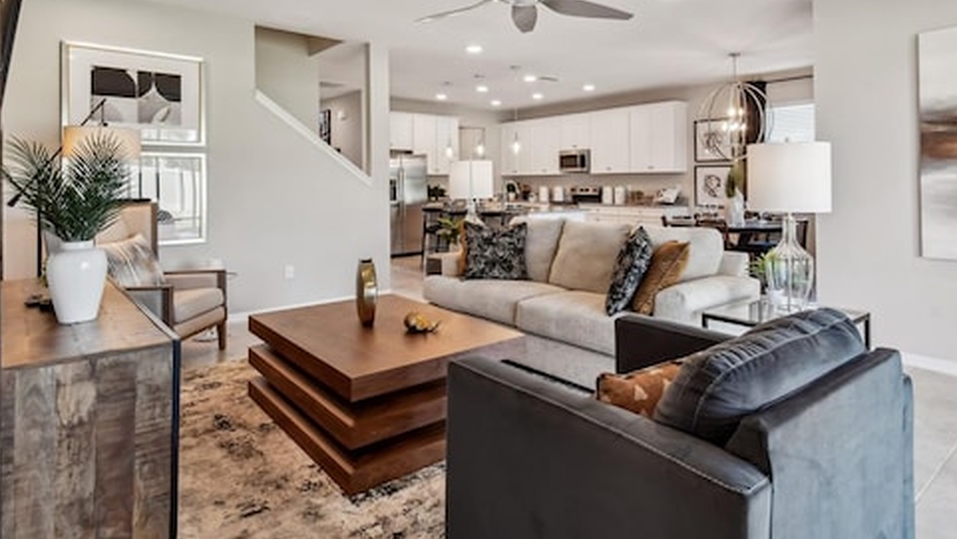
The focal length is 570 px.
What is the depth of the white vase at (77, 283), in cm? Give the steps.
Opposite edges: (76, 241), (76, 324)
True size: about 25.8 cm
Size in the image = 324 - 241 = 83 px
Distance from the camera = focal length * true size / size in the image = 570 * 25.8 / 83 = 177.2 cm
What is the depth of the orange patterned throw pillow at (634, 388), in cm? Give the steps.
Opposite edges: (596, 386), (680, 371)
True size: about 19.8 cm
Size in the image = sqrt((680 - 596)^2 + (386 - 371)^2) = 85 px
Distance from the camera = focal length * true size / size in the image = 570 * 19.8 / 85 = 132.8 cm
